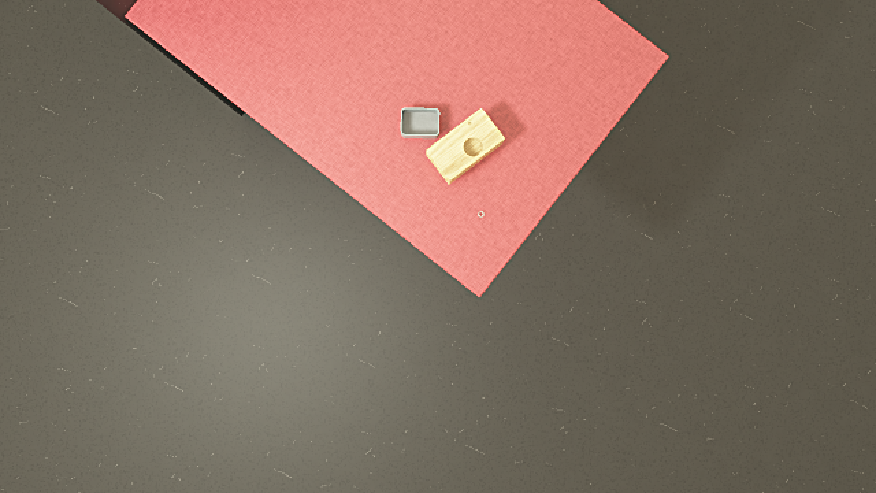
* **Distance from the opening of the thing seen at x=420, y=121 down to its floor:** 2.4 centimeters
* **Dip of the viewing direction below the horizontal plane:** 88°
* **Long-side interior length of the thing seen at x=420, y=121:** 6.4 centimeters
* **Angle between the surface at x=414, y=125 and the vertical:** 90°
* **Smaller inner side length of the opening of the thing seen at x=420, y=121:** 4.4 centimeters
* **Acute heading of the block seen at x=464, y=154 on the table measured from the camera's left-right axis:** 38°
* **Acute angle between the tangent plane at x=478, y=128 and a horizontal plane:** 1°
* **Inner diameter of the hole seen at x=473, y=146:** 3.3 centimeters
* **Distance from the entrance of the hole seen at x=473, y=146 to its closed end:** 2.0 centimeters
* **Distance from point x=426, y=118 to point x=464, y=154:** 11.0 centimeters
